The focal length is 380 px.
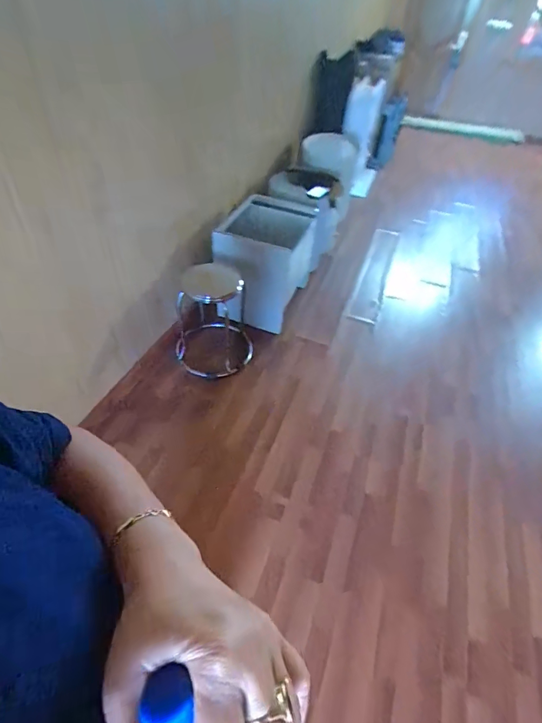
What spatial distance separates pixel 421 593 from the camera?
1.25 metres

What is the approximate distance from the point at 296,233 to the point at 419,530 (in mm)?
1532

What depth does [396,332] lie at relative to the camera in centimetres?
211.7

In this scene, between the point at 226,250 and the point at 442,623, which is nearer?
the point at 442,623

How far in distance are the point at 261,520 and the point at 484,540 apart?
0.81 metres

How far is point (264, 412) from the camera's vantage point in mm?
1644

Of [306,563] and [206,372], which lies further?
[206,372]

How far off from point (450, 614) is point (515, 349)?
1.37m

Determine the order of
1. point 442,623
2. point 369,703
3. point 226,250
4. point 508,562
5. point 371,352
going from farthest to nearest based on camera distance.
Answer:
point 371,352
point 226,250
point 508,562
point 442,623
point 369,703

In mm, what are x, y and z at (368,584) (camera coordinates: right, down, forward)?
(327, 746, 1261)

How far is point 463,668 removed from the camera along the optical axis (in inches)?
44.84

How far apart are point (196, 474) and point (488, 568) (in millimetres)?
1105

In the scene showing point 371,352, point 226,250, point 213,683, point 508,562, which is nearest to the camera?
point 213,683

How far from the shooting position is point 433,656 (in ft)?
3.81

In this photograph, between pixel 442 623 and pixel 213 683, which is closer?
pixel 213 683

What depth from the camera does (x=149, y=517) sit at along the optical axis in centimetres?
26.9

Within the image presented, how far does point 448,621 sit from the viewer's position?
1210 mm

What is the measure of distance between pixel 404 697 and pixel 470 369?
144.5 cm

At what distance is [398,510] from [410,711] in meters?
0.55

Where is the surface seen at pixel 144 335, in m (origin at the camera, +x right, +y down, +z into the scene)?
(-0.589, -0.122, 1.747)

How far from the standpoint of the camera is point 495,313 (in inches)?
87.04

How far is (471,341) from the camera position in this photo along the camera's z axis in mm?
2057

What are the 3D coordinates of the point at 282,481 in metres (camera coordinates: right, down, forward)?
(0.043, 0.445, 1.390)
